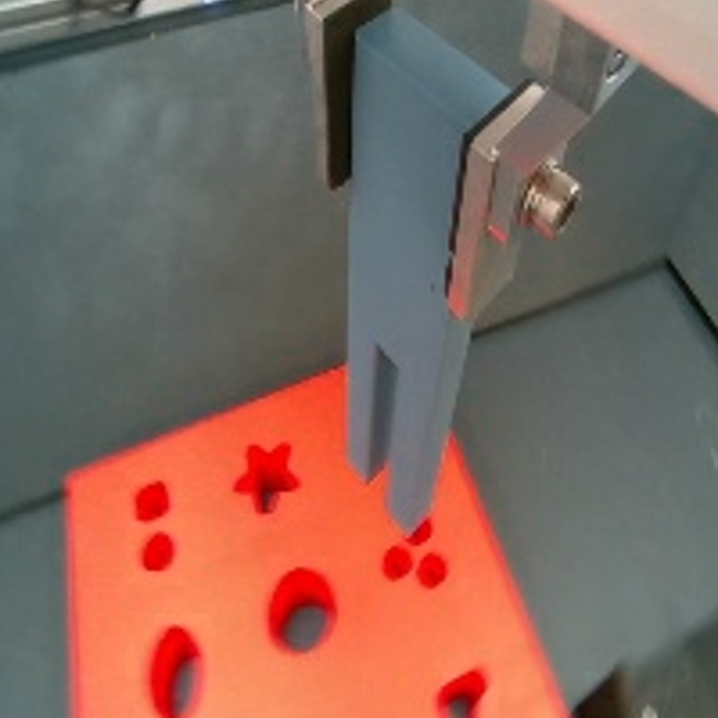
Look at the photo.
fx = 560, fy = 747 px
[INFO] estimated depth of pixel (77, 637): 30.6 centimeters
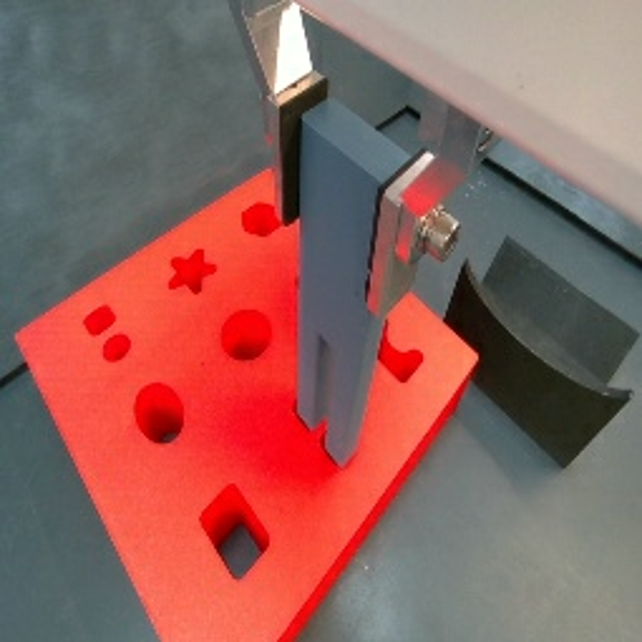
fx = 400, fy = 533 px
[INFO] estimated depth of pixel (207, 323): 27.8 centimeters
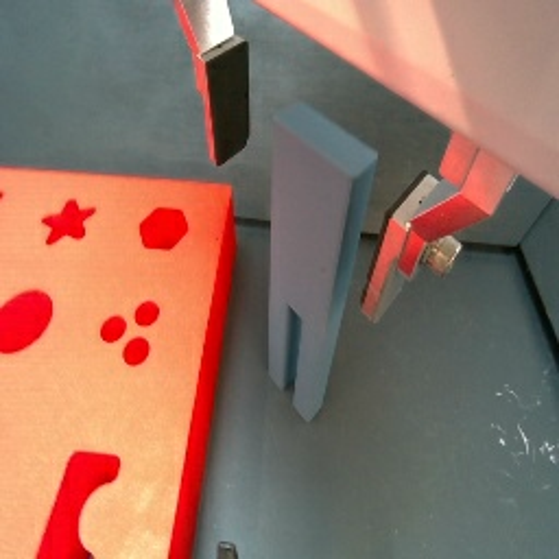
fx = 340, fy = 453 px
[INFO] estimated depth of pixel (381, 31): 7.1 centimeters
